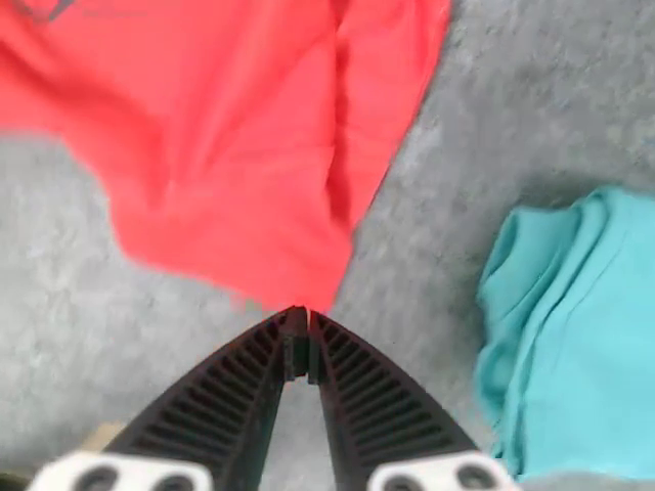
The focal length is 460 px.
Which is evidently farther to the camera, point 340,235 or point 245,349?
point 340,235

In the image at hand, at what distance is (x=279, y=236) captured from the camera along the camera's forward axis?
0.744ft

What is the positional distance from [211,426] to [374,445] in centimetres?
3.0

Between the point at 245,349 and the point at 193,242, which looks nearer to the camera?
the point at 245,349

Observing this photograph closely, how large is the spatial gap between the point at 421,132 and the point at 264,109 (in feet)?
0.24

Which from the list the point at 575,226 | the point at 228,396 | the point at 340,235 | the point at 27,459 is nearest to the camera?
the point at 228,396

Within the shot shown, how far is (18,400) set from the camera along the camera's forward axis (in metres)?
0.26

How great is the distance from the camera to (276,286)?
23.7 centimetres

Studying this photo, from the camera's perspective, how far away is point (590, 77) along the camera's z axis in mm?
211

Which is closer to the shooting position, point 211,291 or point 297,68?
point 297,68

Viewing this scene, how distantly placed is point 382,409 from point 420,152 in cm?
15.2

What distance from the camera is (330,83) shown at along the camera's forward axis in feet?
0.68

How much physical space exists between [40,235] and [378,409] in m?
0.21

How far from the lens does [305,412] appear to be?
26.6 cm

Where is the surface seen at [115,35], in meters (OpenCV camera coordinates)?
(-0.097, -0.092, 0.201)

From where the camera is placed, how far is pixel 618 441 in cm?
23.0

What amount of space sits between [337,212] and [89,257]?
0.414 feet

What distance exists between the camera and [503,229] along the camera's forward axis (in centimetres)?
21.8

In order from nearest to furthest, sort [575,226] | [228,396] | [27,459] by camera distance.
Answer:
[228,396]
[575,226]
[27,459]

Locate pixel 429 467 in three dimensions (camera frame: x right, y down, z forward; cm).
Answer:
(1.5, 3.6, 7.4)

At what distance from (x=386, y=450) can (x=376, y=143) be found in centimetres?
15.9

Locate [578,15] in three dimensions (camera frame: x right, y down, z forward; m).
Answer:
(0.106, -0.101, 0.203)

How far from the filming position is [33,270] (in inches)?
9.19
